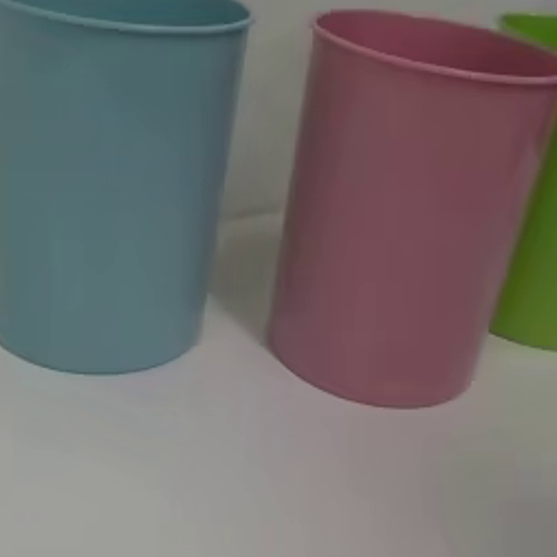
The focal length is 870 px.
Q1. Would the robot find the pink bin seen at (412, 179) narrow enough for its fingers, which open to 60mm? (yes/no)
A1. no

Q2. Which direction, right or left, would a robot push the light blue bin seen at (106, 139) to get it to the pink bin seen at (412, 179)?
A2. right

